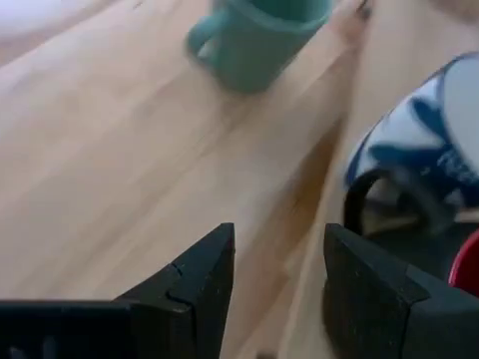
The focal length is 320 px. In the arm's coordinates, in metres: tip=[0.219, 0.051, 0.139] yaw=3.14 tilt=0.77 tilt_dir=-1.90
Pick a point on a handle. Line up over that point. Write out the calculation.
Handle: at (437, 212)
Going straight down, the gripper lands at: (207, 277)
Gap right in the picture ≈ 0.106 m
Gap up in the picture ≈ 0.026 m
Picture right, in the arm's axes = (cos(yaw), sin(yaw)) = (cos(3.14), sin(3.14)) = (-1.000, 0.002)
Picture up, in the arm's axes = (-sin(yaw), cos(yaw)) = (-0.002, -1.000)
Move = gap right * picture right + gap up * picture up = 0.106 * (-1.000, 0.002) + 0.026 * (-0.002, -1.000) = (-0.106, -0.026) m
Goal = tip + move = (0.219, 0.051) + (-0.106, -0.026) = (0.113, 0.025) m
Distance to move = sqrt((-0.106)^2 + (-0.026)^2) = 0.109 m
Already lined up (within 0.02 m)? 0.109 >= 0.02, so no
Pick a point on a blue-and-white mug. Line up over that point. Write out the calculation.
Blue-and-white mug: at (470, 131)
Going straight down, the gripper lands at: (207, 277)
Gap right in the picture ≈ 0.109 m
Gap up in the picture ≈ 0.063 m
Picture right, in the arm's axes = (cos(yaw), sin(yaw)) = (cos(3.14), sin(3.14)) = (-1.000, 0.002)
Picture up, in the arm's axes = (-sin(yaw), cos(yaw)) = (-0.002, -1.000)
Move = gap right * picture right + gap up * picture up = 0.109 * (-1.000, 0.002) + 0.063 * (-0.002, -1.000) = (-0.109, -0.063) m
Goal = tip + move = (0.219, 0.051) + (-0.109, -0.063) = (0.110, -0.012) m
Distance to move = sqrt((-0.109)^2 + (-0.063)^2) = 0.126 m
Already lined up (within 0.02 m)? 0.126 >= 0.02, so no
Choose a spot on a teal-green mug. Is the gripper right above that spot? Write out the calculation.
Teal-green mug: at (257, 31)
Going straight down, the gripper lands at: (207, 277)
Gap right in the picture ≈ 0.010 m
Gap up in the picture ≈ 0.154 m
Picture right, in the arm's axes = (cos(yaw), sin(yaw)) = (cos(3.14), sin(3.14)) = (-1.000, 0.002)
Picture up, in the arm's axes = (-sin(yaw), cos(yaw)) = (-0.002, -1.000)
Move = gap right * picture right + gap up * picture up = 0.010 * (-1.000, 0.002) + 0.154 * (-0.002, -1.000) = (-0.010, -0.154) m
Goal = tip + move = (0.219, 0.051) + (-0.010, -0.154) = (0.209, -0.103) m
Distance to move = sqrt((-0.010)^2 + (-0.154)^2) = 0.154 m
Lined up (within 0.02 m)? 0.154 >= 0.02, so no
